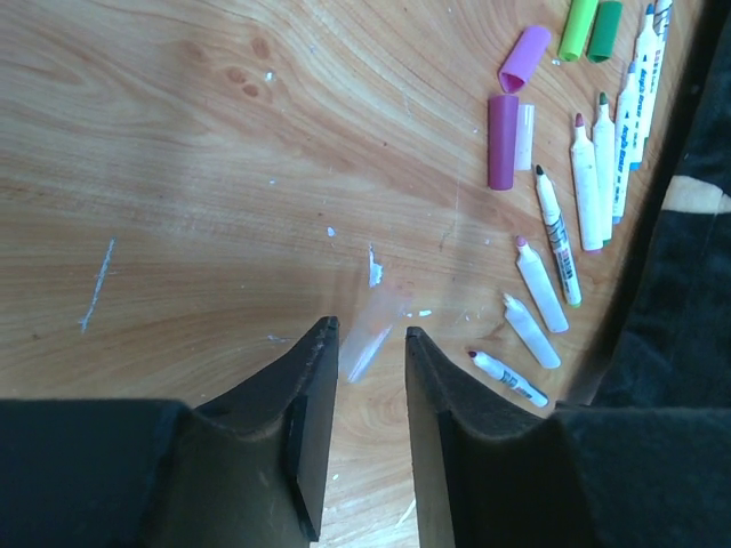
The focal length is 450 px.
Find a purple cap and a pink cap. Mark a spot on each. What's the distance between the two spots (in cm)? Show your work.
Purple cap: at (503, 139), depth: about 19.9 cm
Pink cap: at (523, 59), depth: about 19.5 cm
Gap across the image: about 3.5 cm
Depth gap = 19.9 - 19.5 = 0.4 cm
Distance = sqrt(gap across the image^2 + depth gap^2) = sqrt(3.5^2 + 0.4^2) = 3.5 cm
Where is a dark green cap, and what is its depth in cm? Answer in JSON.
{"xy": [605, 31], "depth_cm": 25.0}
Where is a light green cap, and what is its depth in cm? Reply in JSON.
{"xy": [579, 29], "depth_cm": 22.6}
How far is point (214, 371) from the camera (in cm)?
13.1
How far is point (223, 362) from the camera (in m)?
0.132
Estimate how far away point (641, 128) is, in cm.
32.8
